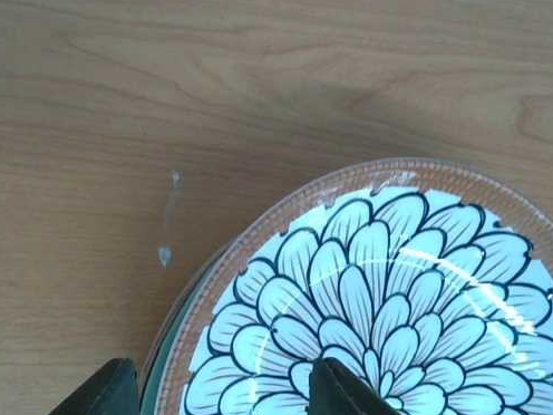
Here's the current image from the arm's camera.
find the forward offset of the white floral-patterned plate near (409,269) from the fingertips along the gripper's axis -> 9.9 centimetres
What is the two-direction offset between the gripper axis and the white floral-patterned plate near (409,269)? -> right by 8.5 centimetres, down by 2.9 centimetres
